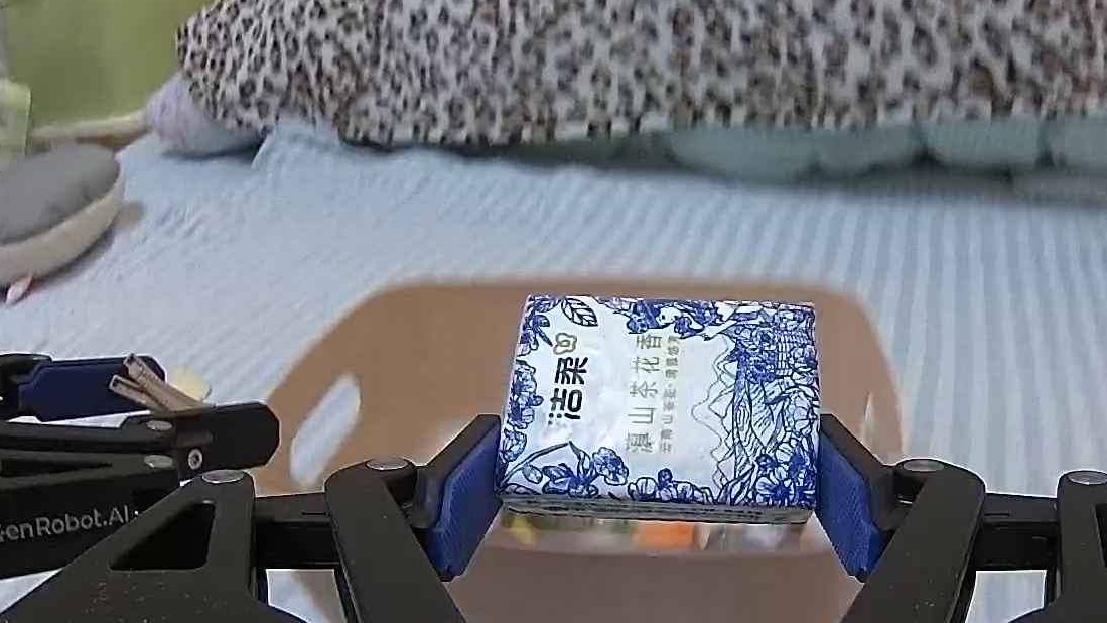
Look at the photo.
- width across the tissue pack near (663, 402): 2 inches
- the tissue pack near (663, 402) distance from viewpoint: 5 inches
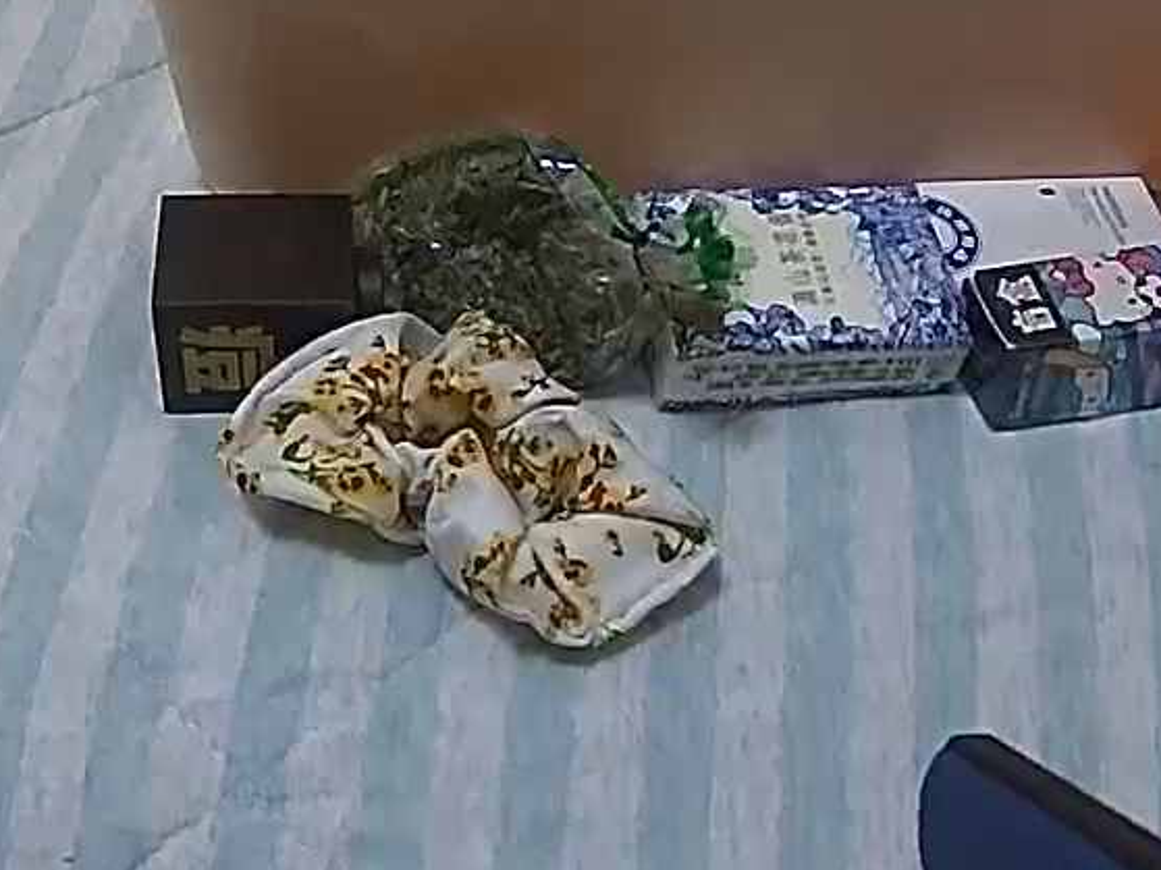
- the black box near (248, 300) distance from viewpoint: 11 inches
